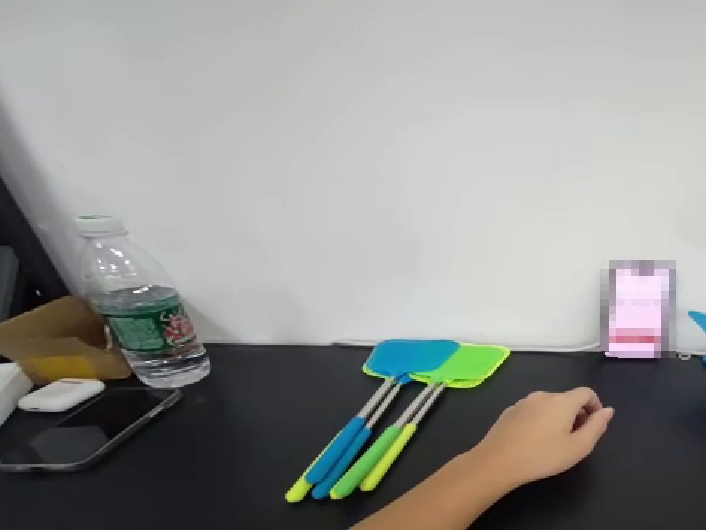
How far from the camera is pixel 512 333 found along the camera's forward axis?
58.3 cm

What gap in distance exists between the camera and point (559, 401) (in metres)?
0.329

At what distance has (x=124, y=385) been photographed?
2.075ft

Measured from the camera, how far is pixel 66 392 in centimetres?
60.5

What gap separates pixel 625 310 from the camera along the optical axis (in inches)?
19.61

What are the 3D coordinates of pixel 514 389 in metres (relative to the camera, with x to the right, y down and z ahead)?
(0.171, 0.184, 0.514)

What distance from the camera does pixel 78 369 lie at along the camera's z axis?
635 mm

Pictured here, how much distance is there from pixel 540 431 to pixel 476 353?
0.262 metres

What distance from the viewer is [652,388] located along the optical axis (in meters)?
0.459

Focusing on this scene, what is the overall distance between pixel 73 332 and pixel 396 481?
445 mm

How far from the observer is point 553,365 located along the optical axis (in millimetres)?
548

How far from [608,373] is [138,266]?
51.2 centimetres

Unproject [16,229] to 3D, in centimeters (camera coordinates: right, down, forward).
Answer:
(-33.1, -3.6, 71.8)

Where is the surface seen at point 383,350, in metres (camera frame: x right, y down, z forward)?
(0.032, 0.138, 0.620)

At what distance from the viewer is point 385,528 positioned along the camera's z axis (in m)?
0.261
